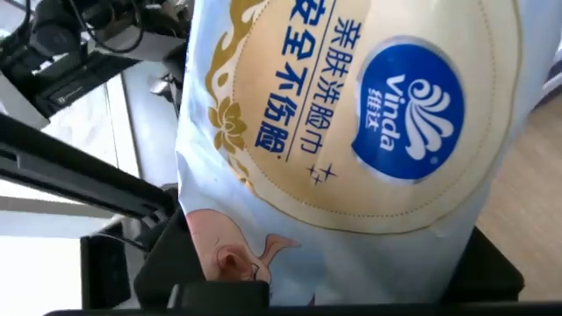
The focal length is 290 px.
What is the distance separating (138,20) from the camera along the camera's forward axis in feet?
1.18

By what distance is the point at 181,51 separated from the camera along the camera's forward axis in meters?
0.42

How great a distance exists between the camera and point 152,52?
0.40 meters

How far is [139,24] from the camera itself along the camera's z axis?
0.36 meters

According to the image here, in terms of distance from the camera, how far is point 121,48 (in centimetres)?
37.3

